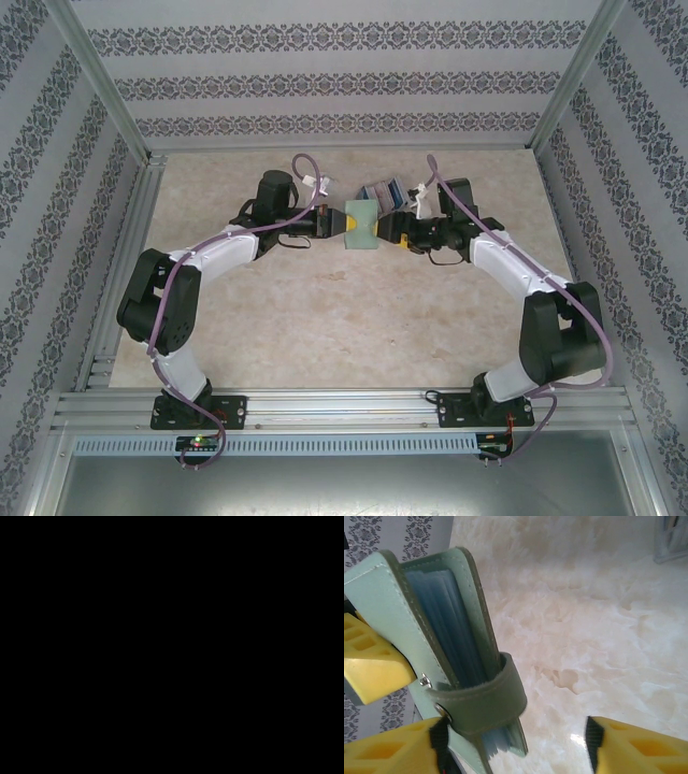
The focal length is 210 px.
the surface at <603, 682> ↔ the snap stud seen at <442, 710> distance: 19.1 centimetres
the surface at <592, 620> ↔ the surface at <504, 559> distance: 22.9 centimetres
the surface at <603, 548> ↔ the surface at <569, 612> distance: 8.0 centimetres
the surface at <552, 612> ↔ the surface at <590, 594> distance: 5.9 centimetres
camera depth of the snap stud seen at <442, 710>: 8.3 centimetres
the surface at <603, 682> distance from lens: 22.8 centimetres
the surface at <603, 548>-the surface at <504, 559> closer to camera: the surface at <603, 548>
